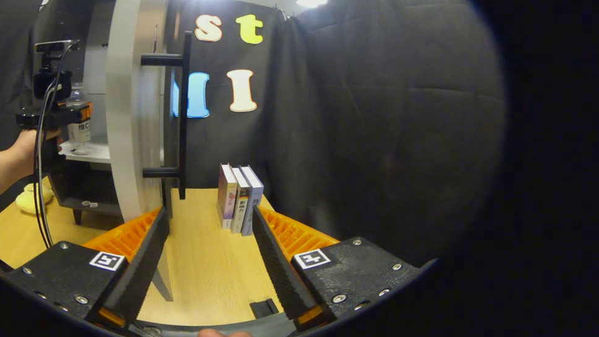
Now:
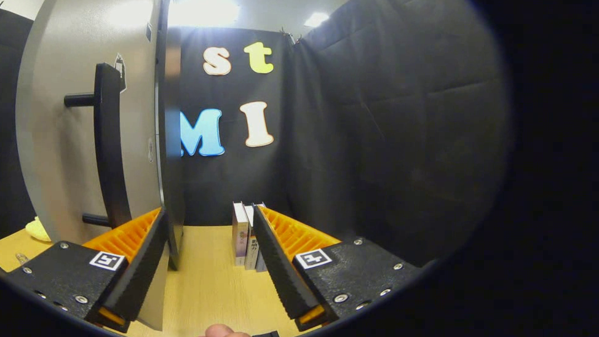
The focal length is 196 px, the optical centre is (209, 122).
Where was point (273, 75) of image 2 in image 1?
[261, 47]
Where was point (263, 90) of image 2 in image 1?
[250, 60]
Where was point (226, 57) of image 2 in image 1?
[217, 25]
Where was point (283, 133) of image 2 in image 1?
[266, 102]
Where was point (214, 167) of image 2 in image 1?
[199, 129]
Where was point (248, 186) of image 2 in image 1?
[230, 149]
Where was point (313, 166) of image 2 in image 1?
[291, 136]
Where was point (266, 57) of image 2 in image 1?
[257, 29]
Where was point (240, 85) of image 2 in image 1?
[229, 52]
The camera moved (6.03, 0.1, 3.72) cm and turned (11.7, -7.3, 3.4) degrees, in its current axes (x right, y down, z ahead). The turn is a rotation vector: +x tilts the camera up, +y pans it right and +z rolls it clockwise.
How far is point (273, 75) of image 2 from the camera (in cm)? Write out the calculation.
Match in image 1: (261, 47)
Lens distortion: too large to triangulate
Depth ~ 111.4 cm
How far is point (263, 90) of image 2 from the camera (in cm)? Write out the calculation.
Match in image 1: (250, 60)
Lens distortion: too large to triangulate
Depth ~ 109.1 cm
